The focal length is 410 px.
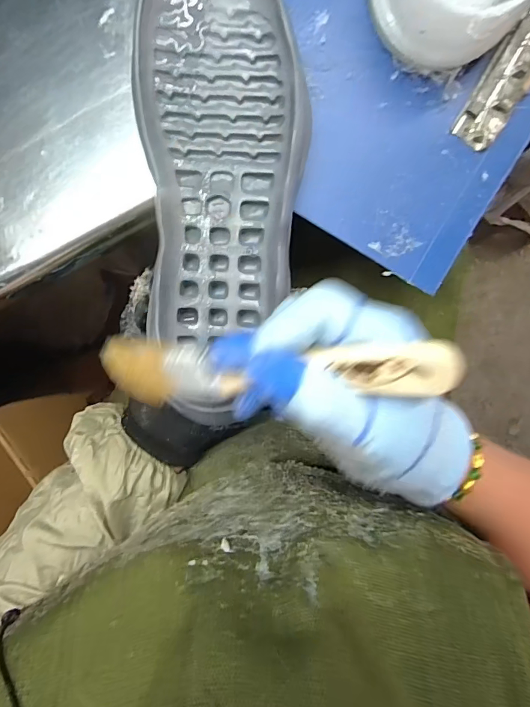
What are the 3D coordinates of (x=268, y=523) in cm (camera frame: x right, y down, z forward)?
(0.2, 9.2, 22.3)

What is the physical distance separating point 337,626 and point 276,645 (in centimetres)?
2.7

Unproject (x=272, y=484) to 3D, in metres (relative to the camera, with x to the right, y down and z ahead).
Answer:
(0.005, 0.081, 0.257)

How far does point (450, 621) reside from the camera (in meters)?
0.18

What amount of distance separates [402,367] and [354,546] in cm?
9.6

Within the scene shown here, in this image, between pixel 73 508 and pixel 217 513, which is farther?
pixel 73 508

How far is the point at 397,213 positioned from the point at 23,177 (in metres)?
0.28

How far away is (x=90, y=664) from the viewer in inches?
6.76

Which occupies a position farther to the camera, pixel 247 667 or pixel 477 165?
pixel 477 165

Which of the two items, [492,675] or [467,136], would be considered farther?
[467,136]

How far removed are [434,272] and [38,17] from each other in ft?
1.10

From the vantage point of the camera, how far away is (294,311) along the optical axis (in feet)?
0.56

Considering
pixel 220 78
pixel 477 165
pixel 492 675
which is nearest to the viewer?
pixel 492 675

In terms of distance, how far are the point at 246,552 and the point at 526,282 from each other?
3.604ft

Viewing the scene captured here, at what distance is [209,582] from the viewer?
6.99 inches

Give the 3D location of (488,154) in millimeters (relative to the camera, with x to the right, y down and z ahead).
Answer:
(166, -148, 308)

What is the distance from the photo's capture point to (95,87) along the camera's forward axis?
11.48 inches

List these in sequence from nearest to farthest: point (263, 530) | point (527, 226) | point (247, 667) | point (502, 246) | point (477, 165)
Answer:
point (247, 667) < point (263, 530) < point (477, 165) < point (527, 226) < point (502, 246)

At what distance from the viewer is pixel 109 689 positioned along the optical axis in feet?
0.54

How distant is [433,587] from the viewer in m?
0.19

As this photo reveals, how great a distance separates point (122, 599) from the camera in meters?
0.19

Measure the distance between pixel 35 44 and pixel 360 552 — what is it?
0.38 meters

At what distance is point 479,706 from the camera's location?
16.1 centimetres
